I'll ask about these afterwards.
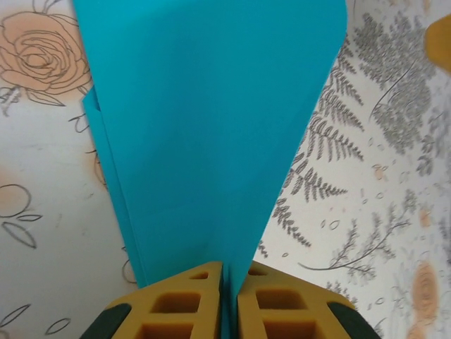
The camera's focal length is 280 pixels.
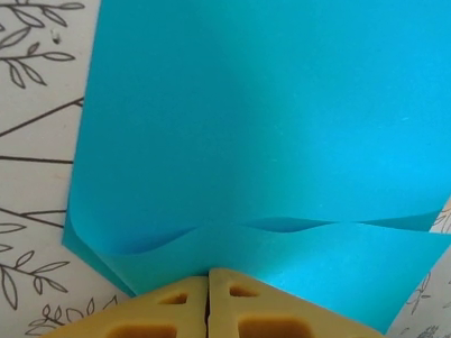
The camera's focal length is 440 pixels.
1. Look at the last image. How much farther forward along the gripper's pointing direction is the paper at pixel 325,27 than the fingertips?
0.5 centimeters.
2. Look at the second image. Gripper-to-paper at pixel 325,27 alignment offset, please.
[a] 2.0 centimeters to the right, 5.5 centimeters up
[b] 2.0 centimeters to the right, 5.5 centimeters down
a
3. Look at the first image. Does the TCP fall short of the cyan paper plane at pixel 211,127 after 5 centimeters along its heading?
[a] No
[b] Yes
a
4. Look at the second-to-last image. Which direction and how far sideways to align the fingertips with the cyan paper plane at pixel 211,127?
0.6 centimeters to the left.
